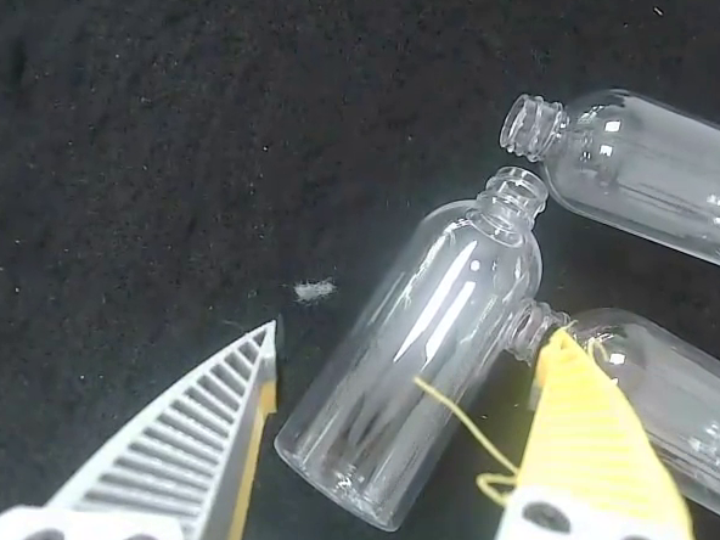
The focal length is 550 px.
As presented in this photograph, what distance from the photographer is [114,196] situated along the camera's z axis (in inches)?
7.03

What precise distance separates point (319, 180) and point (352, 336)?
5.5 cm

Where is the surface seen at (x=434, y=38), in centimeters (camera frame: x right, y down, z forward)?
(2.7, -8.4, 20.2)

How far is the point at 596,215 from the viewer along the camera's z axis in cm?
16.7

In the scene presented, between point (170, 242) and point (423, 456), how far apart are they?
0.337ft

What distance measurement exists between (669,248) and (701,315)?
2.6 cm

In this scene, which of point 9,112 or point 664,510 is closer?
point 664,510

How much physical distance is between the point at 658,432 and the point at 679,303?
0.067 m

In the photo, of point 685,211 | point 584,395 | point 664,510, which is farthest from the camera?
point 685,211

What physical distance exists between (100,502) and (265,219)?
116mm

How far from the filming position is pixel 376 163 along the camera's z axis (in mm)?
191

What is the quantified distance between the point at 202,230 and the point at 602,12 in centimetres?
17.0

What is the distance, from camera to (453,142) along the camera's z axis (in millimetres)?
196

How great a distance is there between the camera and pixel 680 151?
0.154 meters

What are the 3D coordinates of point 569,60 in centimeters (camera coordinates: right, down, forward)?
(7.7, -7.7, 20.6)

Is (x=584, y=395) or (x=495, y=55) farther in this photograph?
(x=495, y=55)

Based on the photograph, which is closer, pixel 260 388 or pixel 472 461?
pixel 260 388

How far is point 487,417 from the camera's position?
0.185 metres

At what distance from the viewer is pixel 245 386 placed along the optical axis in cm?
11.1

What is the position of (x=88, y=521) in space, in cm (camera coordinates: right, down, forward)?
(-3.5, 3.3, 7.1)

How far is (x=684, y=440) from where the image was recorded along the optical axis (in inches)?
5.84

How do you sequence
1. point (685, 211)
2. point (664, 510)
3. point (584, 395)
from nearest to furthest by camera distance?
point (664, 510)
point (584, 395)
point (685, 211)

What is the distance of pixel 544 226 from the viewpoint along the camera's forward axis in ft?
0.645
